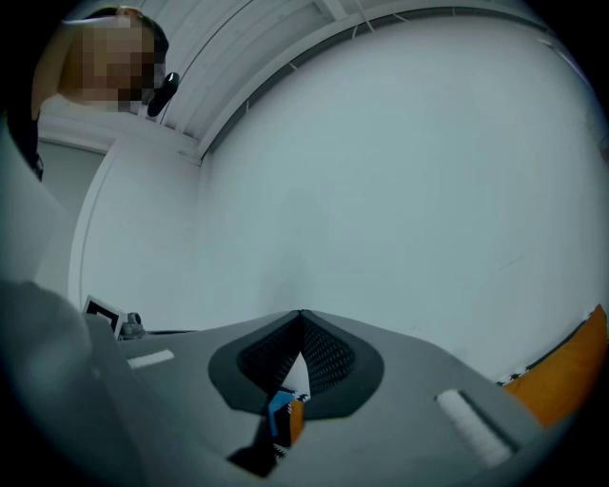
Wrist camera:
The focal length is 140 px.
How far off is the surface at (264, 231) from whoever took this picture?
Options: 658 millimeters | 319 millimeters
658 millimeters
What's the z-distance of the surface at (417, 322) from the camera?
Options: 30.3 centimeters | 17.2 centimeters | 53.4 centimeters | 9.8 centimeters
30.3 centimeters
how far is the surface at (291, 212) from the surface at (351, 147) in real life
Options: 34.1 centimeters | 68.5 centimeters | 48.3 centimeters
34.1 centimeters
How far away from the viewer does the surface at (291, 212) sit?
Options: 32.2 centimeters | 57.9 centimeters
57.9 centimeters
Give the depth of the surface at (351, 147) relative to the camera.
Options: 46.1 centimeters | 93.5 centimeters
46.1 centimeters
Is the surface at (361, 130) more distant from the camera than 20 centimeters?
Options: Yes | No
Yes
